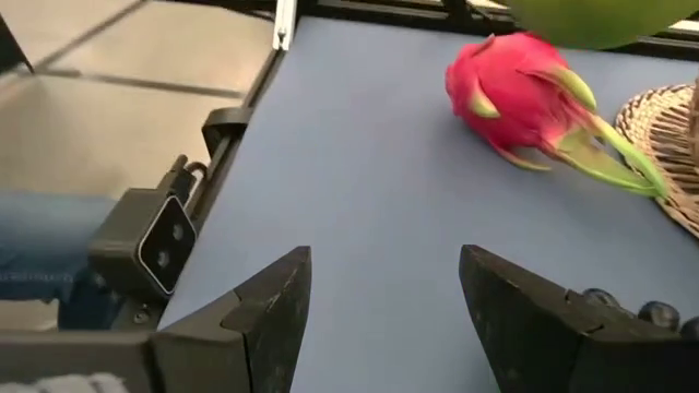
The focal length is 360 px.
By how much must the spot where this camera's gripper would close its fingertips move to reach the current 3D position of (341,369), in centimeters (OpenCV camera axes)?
(-1.6, 7.0, 7.3)

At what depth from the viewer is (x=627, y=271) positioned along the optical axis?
0.239 metres

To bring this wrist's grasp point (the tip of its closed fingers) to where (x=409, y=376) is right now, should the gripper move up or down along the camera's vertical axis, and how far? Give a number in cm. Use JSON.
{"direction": "down", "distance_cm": 7.4}

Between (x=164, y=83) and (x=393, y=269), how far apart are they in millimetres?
2042

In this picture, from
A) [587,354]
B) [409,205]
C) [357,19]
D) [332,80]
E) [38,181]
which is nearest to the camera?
[587,354]

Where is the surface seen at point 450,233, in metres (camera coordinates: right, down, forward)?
(0.071, 0.025, 0.250)

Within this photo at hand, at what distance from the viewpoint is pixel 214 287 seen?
0.205m

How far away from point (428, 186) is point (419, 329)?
118 mm

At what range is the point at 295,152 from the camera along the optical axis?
11.54 inches

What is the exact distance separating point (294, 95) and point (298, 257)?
0.285m

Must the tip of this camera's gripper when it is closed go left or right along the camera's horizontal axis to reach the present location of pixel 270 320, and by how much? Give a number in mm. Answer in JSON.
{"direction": "left", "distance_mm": 26}

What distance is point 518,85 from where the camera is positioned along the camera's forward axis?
0.866ft

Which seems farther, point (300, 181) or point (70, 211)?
point (70, 211)

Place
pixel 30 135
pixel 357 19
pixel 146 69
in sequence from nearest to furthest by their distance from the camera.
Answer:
pixel 357 19, pixel 30 135, pixel 146 69

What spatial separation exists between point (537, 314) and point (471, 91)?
0.799 feet

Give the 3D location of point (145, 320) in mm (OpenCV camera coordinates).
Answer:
(-112, 67, 190)

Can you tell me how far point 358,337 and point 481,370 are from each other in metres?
0.067

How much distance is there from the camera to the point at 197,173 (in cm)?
27.0

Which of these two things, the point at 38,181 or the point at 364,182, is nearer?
the point at 364,182

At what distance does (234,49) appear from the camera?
7.138ft

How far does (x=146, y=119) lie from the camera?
1.651 meters

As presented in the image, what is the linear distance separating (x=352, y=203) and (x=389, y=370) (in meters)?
0.117

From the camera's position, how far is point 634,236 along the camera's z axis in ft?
0.858

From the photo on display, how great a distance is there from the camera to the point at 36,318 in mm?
910

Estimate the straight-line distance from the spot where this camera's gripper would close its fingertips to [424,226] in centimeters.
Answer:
14.9

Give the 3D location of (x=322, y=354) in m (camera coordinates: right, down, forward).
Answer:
(-0.015, 0.083, 0.186)

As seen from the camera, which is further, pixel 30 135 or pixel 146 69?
pixel 146 69
